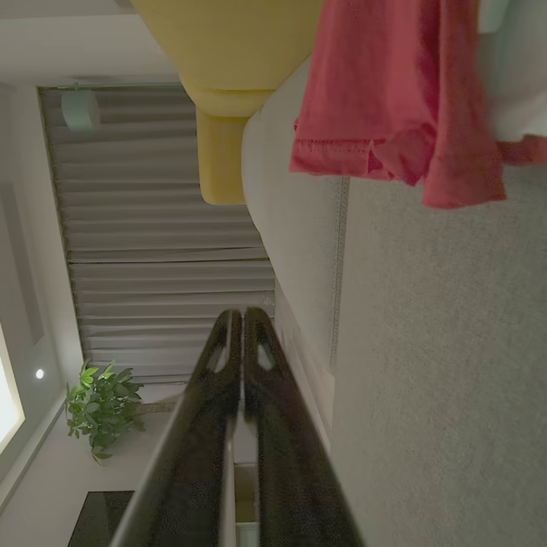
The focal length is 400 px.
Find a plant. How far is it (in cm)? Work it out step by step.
Pixel: (100, 403)
Edges: (69, 433), (134, 382)
Size in pixels = sqrt((134 - 69)^2 + (433 - 382)^2) = 83 px
Actual size ≈ 74.0 cm
Depth = focal length * actual size / size in pixels = 400 * 74.0 / 83 = 356.6 cm
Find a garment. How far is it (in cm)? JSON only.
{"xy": [393, 116], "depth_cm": 16.7}
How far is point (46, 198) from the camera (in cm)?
348.4
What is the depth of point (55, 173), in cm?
350.7
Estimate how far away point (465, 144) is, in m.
0.12
